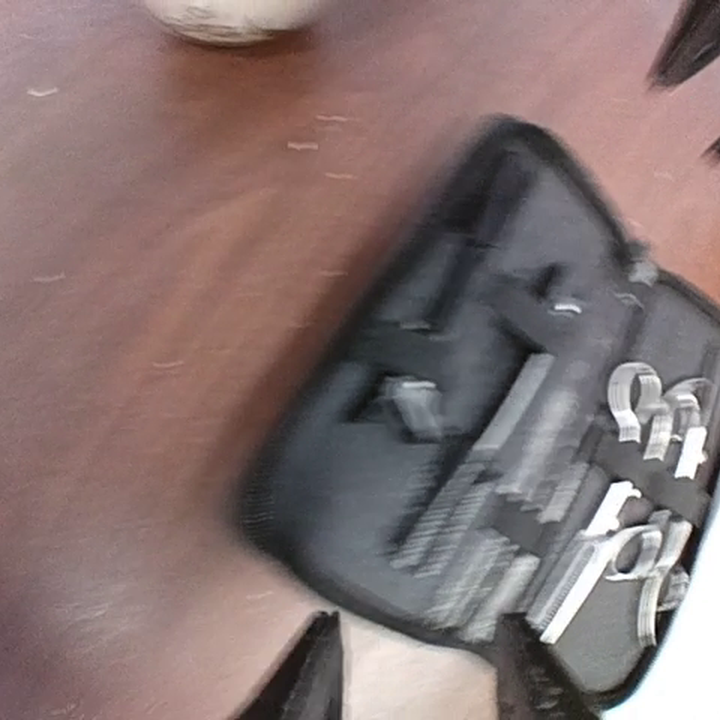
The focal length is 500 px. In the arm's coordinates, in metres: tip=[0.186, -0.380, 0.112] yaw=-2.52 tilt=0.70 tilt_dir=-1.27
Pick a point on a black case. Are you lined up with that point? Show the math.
Black case: at (519, 278)
Where the gripper would land if lowered straight down: (358, 573)
Gap right in the picture ≈ 0.065 m
Gap up in the picture ≈ 0.120 m
Picture right, in the arm's axes = (cos(yaw), sin(yaw)) = (cos(-2.52), sin(-2.52)) = (-0.813, -0.582)
Picture up, in the arm's axes = (-sin(yaw), cos(yaw)) = (0.582, -0.813)
Move = gap right × picture right + gap up × picture up = 0.065 × (-0.813, -0.582) + 0.120 × (0.582, -0.813) = (0.017, -0.135) m
Goal = tip + move = (0.186, -0.380) + (0.017, -0.135) = (0.203, -0.515) m
Length of the move = √(0.017² + (-0.135)²) = 0.136 m
Lined up (within 0.02 m)? 0.136 ≥ 0.02, so no
